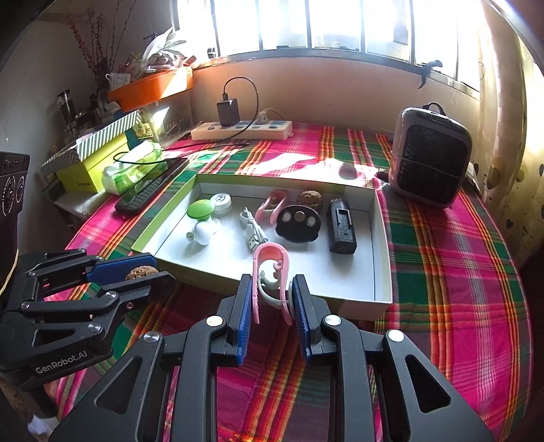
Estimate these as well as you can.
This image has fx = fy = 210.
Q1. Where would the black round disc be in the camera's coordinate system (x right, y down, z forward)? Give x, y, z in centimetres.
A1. (3.0, -0.5, 21.7)

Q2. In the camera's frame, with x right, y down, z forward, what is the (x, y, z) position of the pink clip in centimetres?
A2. (0.0, 2.6, 12.3)

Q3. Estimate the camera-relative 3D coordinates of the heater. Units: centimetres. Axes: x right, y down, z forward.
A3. (20.8, -9.3, 20.1)

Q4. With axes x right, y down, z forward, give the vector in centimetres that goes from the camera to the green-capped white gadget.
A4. (-7.4, -0.7, 21.9)

